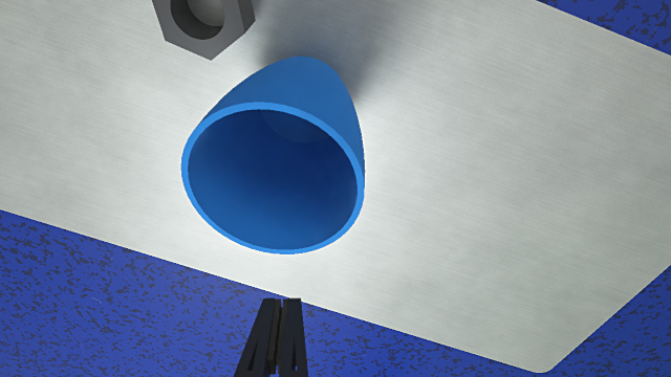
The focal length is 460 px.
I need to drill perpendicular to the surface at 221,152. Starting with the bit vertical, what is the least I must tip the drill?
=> 83 degrees.
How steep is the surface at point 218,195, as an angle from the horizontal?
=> 86 degrees.
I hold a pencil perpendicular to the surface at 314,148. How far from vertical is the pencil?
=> 75 degrees.
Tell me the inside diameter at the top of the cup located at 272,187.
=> 66 mm.
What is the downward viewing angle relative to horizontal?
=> 54 degrees.
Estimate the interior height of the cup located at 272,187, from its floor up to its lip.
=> 73 mm.
